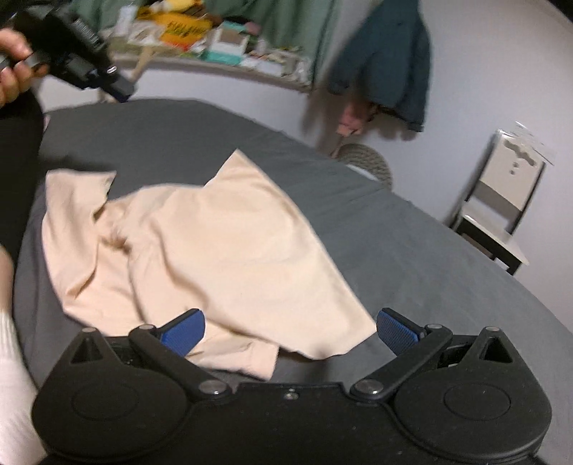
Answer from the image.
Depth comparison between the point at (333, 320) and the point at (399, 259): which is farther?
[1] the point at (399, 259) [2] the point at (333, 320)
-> 1
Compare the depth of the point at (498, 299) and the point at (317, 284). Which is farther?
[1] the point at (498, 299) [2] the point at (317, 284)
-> 1
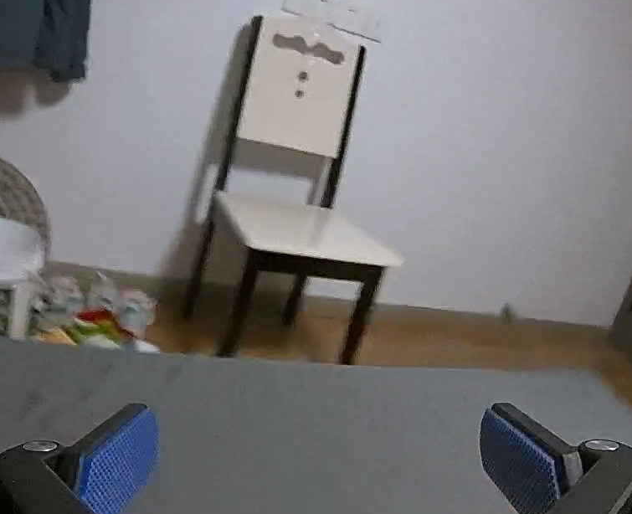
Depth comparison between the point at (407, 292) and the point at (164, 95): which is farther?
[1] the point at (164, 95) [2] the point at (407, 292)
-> 2
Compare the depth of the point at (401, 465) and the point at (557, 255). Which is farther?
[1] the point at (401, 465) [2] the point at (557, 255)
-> 2
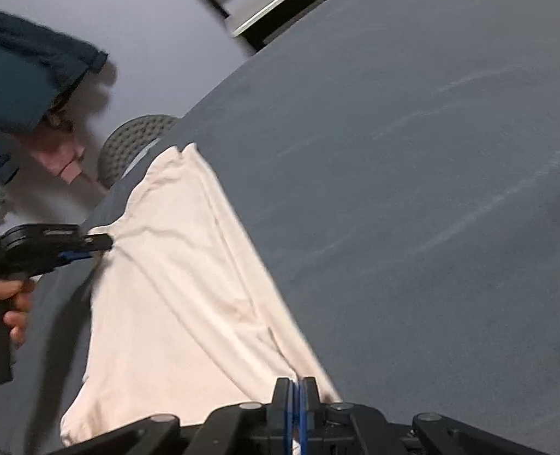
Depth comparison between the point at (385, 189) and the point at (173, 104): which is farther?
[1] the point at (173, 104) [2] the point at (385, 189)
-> 1
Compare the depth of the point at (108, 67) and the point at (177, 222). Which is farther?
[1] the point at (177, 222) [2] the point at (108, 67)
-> 2
